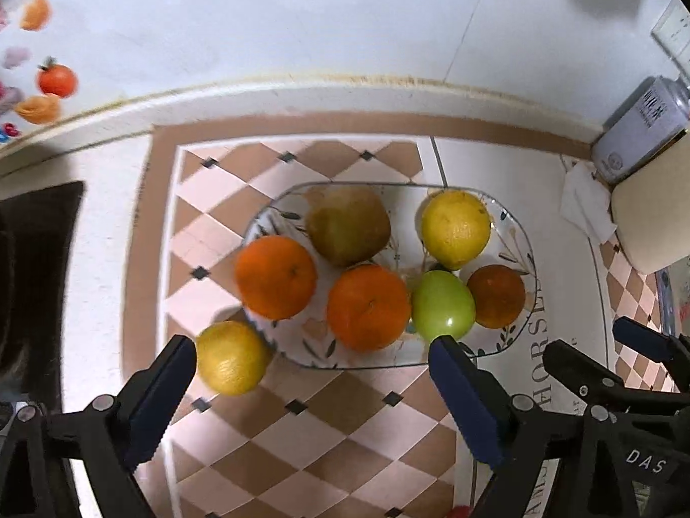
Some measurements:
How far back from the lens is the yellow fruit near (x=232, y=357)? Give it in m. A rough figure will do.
Maybe 0.20 metres.
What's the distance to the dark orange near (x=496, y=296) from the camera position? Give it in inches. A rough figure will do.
8 inches from the camera.
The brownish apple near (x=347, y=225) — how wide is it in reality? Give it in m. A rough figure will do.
0.06 metres or so.
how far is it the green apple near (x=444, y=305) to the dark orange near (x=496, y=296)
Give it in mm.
Best guess: 49 millimetres.
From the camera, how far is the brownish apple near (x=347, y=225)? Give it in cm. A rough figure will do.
Looks like 22 centimetres.
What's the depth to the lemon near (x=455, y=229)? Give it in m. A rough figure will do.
I'd say 0.23 metres.
